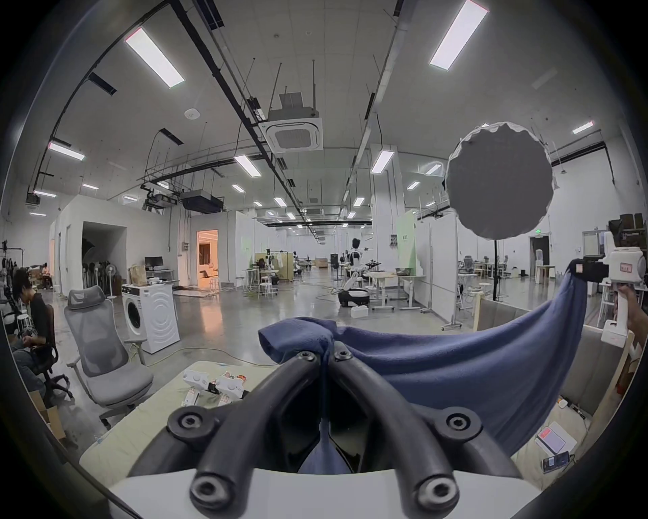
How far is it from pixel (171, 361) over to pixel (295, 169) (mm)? 7629 millimeters
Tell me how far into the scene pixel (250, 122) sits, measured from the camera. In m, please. 2.720 meters
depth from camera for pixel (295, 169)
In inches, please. 289.1 inches
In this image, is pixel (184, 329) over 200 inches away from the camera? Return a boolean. false
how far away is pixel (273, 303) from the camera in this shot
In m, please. 4.744 meters
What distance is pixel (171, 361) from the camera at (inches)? 60.4 inches
